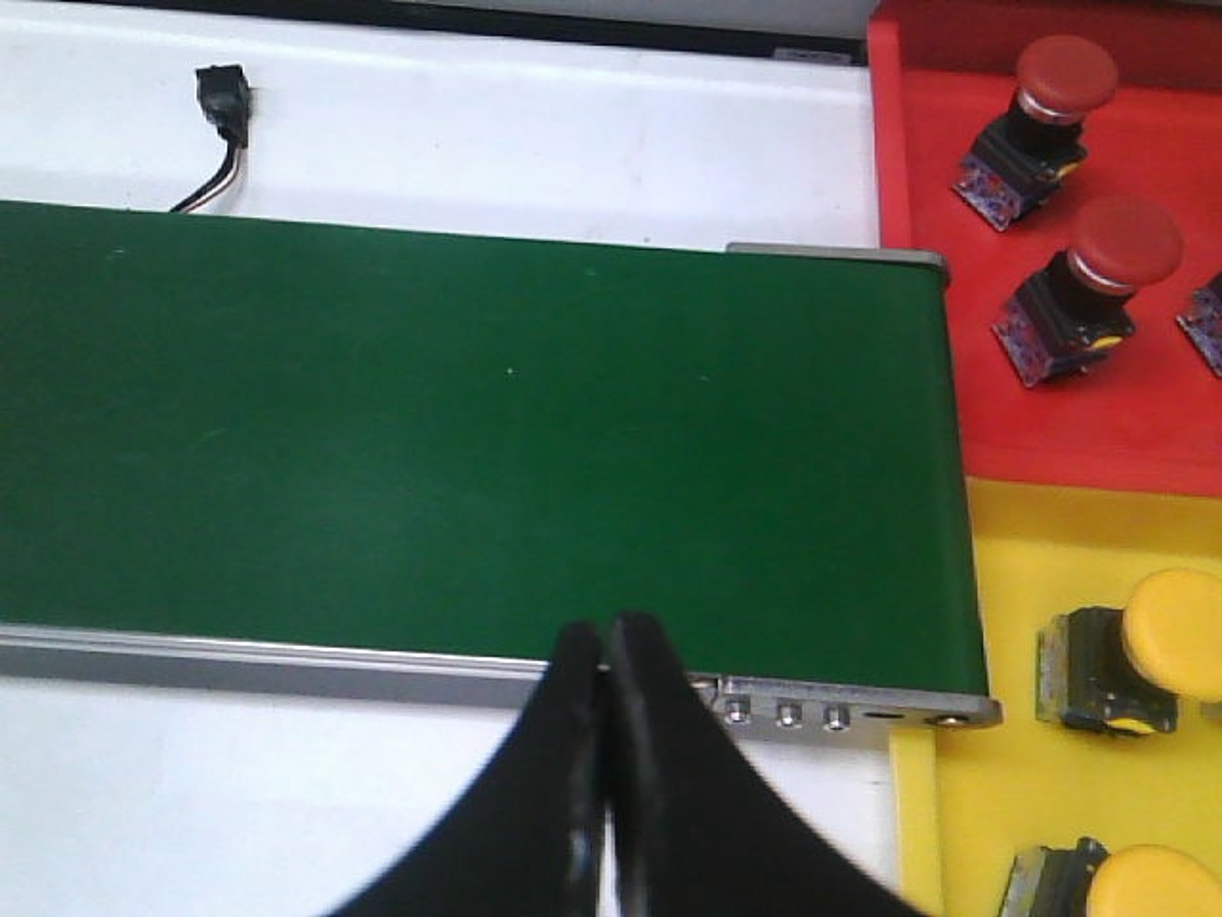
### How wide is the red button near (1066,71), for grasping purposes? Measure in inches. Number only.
1.5

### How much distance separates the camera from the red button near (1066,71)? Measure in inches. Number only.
14.2

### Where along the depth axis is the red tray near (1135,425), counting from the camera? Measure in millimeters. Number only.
380

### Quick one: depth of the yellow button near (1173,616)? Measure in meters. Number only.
0.267

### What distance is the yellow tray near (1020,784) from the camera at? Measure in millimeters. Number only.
319

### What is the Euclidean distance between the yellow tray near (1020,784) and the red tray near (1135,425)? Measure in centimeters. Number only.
15.4

